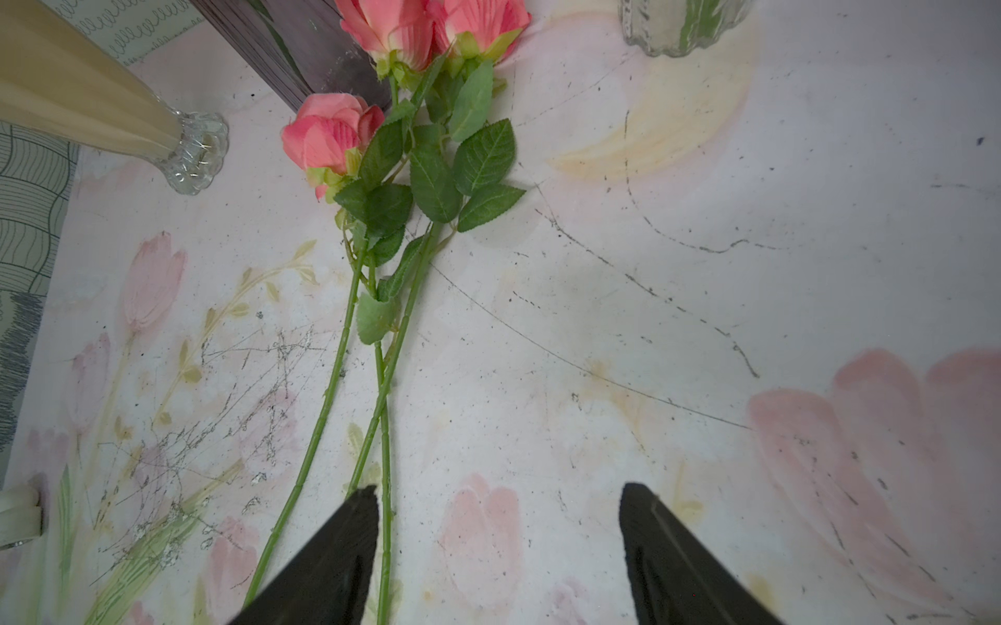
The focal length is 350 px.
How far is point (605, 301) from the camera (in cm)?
21.0
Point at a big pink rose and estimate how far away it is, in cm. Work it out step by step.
Pixel: (387, 27)
Opposite edges: (353, 37), (432, 37)
Size in pixels = 432 - 353 = 79 px
Real size: about 5.4 cm
Depth = focal length * real size / size in pixels = 350 * 5.4 / 79 = 23.9 cm
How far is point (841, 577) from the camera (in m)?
0.152
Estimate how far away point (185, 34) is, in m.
0.478
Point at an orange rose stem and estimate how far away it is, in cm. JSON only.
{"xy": [359, 265], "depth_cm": 26.0}
